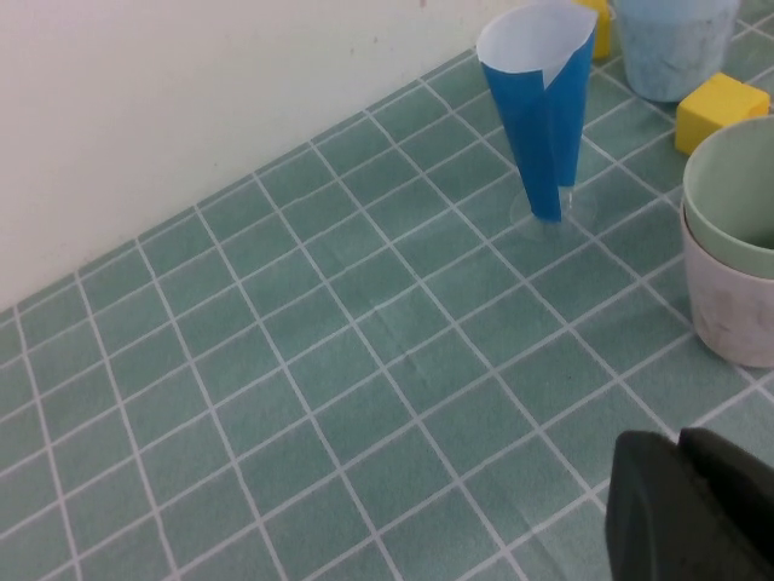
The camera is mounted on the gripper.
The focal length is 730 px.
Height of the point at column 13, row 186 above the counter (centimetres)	8.0
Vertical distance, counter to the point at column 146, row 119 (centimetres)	7.6
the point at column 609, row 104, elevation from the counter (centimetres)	0.0
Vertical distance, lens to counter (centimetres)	34.2
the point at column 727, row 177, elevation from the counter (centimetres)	8.0
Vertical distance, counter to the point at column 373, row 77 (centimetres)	1.9
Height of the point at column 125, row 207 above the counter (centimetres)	2.5
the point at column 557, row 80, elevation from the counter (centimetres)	11.6
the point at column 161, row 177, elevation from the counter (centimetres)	3.2
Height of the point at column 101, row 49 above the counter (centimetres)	13.2
